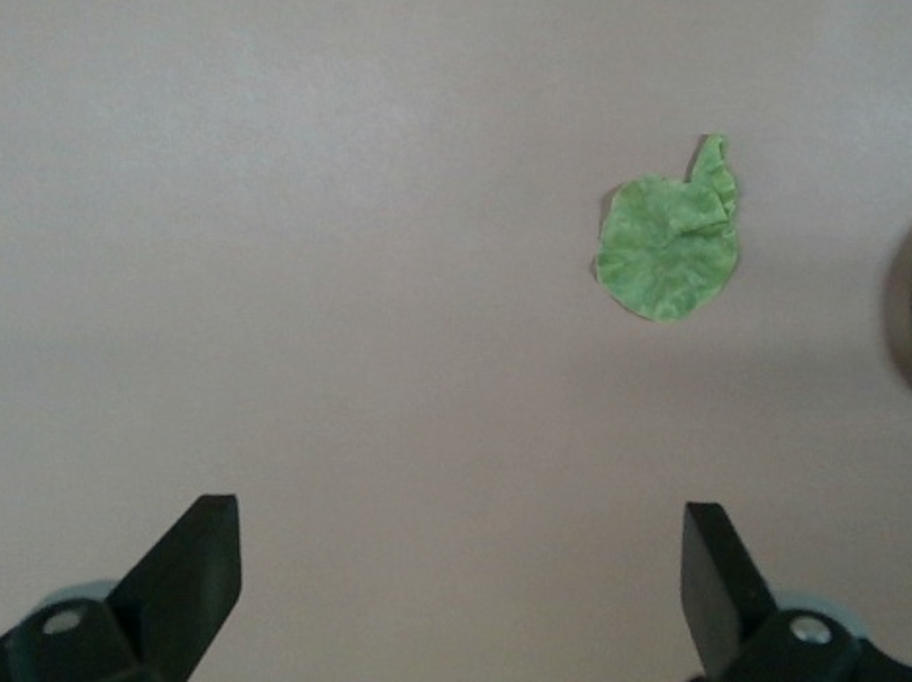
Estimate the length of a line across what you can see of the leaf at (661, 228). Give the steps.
Real span ≈ 10.1 cm
Edges: (603, 228), (734, 228)
Span in the image = 734 - 603 = 131 px
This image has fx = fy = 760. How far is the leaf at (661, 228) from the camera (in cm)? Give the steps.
Depth = focal length × real span / span in the image = 760 × 10.1 / 131 = 58.6 cm
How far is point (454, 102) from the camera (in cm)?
59.0
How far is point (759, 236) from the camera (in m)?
0.596
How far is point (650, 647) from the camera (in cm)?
62.7
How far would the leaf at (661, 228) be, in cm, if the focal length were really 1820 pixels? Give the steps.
Depth = focal length × real span / span in the image = 1820 × 10.1 / 131 = 140.3 cm
